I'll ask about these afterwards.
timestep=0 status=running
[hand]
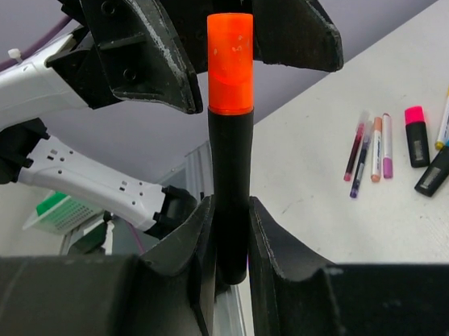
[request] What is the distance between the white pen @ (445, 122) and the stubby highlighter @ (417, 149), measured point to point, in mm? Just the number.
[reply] 57
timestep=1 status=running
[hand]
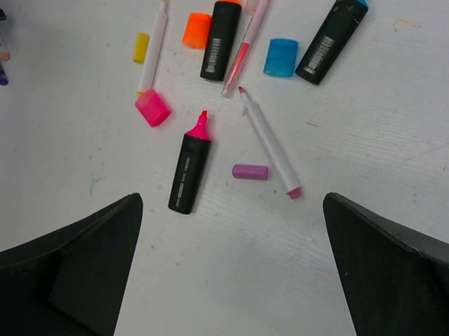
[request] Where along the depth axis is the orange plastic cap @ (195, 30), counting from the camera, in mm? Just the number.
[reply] 309
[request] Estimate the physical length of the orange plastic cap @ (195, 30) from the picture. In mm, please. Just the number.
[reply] 34
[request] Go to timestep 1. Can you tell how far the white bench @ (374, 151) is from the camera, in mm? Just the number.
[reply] 255
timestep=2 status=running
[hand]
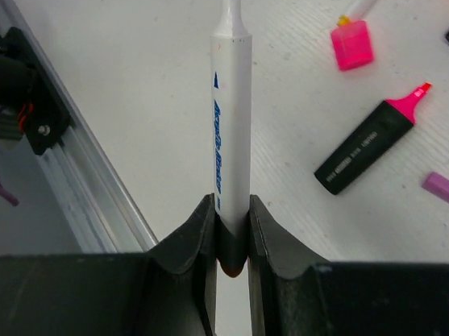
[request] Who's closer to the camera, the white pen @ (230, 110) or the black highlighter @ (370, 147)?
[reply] white pen
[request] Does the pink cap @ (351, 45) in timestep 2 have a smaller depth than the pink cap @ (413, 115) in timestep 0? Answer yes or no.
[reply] yes
